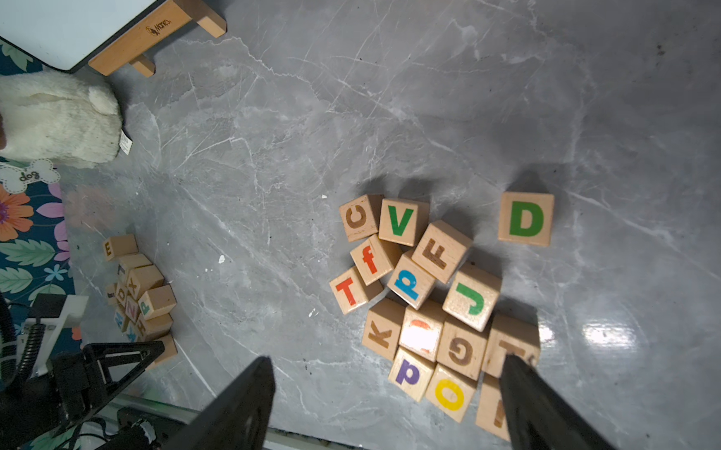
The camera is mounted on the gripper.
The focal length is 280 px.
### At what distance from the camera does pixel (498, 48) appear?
About 7.5 in from the camera.

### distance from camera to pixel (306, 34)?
10.8 in from the camera.

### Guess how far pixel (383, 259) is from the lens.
About 8.6 in.

